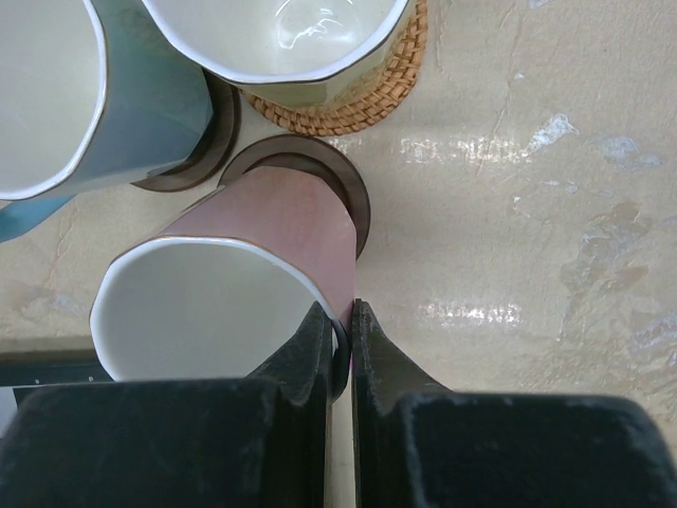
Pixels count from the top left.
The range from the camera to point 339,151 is 23 centimeters.
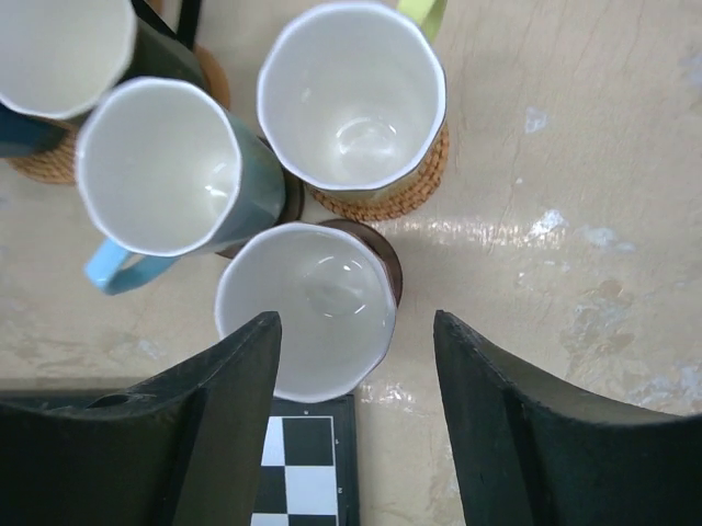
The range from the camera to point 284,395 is 20 centimeters.
